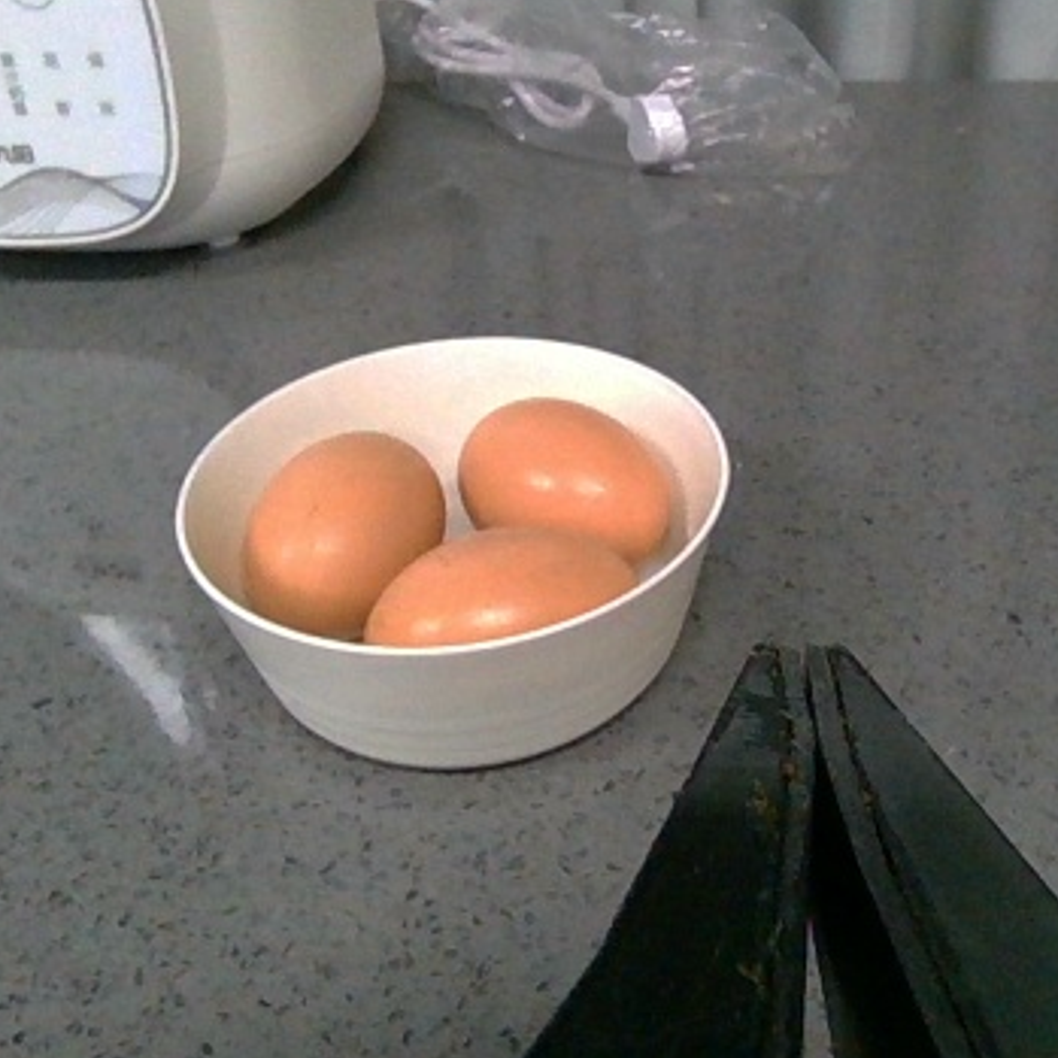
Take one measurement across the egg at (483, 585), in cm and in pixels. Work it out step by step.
Physical size ≈ 5.0 cm
Edges: (374, 607), (623, 557)
Size in the image = √((623 − 374)² + (607 − 557)²) = 254 px
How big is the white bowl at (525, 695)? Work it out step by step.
Physical size ≈ 10.6 cm
Edges: (202, 585), (713, 522)
Size in the image = √((713 − 202)² + (585 − 522)²) = 515 px
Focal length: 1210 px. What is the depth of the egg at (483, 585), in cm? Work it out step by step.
Depth = focal length × physical size ÷ size in the image = 1210 × 5.0 ÷ 254 = 23.8 cm
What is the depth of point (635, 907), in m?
0.07
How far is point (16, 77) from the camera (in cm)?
39.4
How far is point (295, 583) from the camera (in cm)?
24.9
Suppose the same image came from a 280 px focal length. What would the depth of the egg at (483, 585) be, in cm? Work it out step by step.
Depth = focal length × physical size ÷ size in the image = 280 × 5.0 ÷ 254 = 5.5 cm
